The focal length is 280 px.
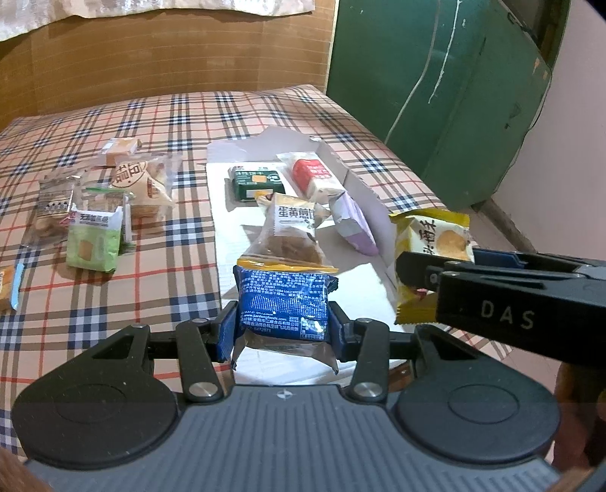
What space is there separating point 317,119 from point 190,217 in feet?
1.213

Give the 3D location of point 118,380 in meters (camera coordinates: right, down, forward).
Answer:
(-0.043, 0.036, 0.055)

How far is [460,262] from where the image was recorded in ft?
0.364

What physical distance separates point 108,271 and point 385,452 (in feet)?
0.823

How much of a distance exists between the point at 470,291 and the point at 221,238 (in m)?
0.238

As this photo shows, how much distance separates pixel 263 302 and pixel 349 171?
0.834 ft

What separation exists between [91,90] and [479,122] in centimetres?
111.5

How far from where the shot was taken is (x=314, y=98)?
633mm

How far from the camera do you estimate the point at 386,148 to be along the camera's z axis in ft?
1.607

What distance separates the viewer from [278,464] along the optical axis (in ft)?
0.128

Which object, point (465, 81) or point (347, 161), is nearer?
point (347, 161)

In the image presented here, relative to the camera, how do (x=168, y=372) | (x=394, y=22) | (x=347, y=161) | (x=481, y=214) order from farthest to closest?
(x=481, y=214) → (x=394, y=22) → (x=347, y=161) → (x=168, y=372)

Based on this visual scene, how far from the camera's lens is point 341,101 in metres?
0.879

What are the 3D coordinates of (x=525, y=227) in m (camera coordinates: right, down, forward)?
(1.169, -0.061, 1.024)

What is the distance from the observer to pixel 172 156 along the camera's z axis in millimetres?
313

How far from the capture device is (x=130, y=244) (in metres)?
0.252

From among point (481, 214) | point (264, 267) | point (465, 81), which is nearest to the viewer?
point (264, 267)

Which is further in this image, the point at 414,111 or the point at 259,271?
the point at 414,111

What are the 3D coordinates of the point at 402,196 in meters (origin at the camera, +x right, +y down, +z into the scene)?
(0.166, -0.063, 0.387)

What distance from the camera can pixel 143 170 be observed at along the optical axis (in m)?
0.262

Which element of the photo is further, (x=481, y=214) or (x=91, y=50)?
(x=481, y=214)

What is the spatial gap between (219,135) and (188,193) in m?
0.165

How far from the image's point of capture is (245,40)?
711 mm
